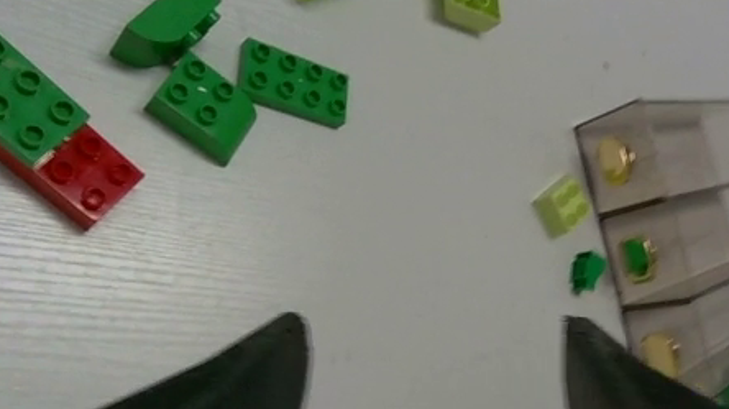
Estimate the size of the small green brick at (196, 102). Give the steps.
Physical size ≈ 4.4 cm
Opposite edges: (166, 80), (243, 136)
Size in pixels = √((243 − 166)² + (136 − 80)²) = 95 px
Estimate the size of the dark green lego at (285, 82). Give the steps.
Physical size ≈ 6.3 cm
Opposite edges: (239, 65), (347, 105)
Size in pixels = √((347 − 239)² + (105 − 65)²) = 115 px
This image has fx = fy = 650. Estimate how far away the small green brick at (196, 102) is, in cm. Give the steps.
Depth = focal length × physical size / size in pixels = 650 × 4.4 / 95 = 30.1 cm
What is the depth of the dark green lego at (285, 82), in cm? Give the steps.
Depth = focal length × physical size / size in pixels = 650 × 6.3 / 115 = 35.6 cm
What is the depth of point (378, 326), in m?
0.380
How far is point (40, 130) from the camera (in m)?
0.256
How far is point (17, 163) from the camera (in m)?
0.262
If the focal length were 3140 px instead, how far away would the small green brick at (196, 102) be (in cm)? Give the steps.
Depth = focal length × physical size / size in pixels = 3140 × 4.4 / 95 = 145.4 cm
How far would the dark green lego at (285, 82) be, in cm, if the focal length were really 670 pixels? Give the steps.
Depth = focal length × physical size / size in pixels = 670 × 6.3 / 115 = 36.7 cm
